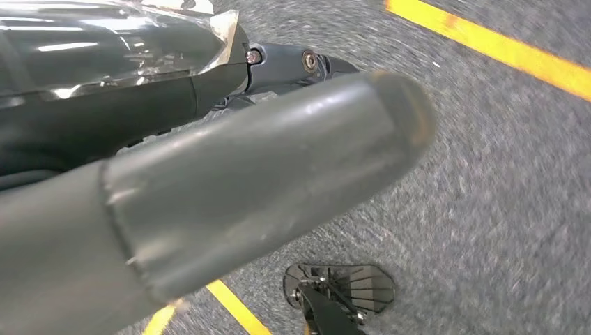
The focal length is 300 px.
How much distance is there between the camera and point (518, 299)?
0.927 feet

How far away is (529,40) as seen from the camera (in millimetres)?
286

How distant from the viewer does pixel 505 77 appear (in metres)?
0.29

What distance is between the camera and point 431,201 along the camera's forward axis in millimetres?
311

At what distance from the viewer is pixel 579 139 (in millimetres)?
271

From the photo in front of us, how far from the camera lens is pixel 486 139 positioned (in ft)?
0.97

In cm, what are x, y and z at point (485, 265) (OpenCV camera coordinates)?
(18.6, 9.3, 29.3)

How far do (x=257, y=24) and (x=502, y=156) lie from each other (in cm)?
31.7

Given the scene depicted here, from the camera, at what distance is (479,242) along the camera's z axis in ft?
0.97

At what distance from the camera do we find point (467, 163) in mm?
301

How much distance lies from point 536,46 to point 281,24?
268mm

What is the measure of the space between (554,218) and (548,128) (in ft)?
0.27

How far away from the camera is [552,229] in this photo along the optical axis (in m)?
0.28

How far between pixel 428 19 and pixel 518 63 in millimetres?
97

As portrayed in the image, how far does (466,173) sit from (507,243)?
7.6cm

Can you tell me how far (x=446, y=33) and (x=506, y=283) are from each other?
255 millimetres

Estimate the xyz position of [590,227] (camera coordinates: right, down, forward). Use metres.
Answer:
(0.263, 0.051, 0.267)

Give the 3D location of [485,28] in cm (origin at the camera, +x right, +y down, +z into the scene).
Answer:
(18.9, -14.1, 29.8)
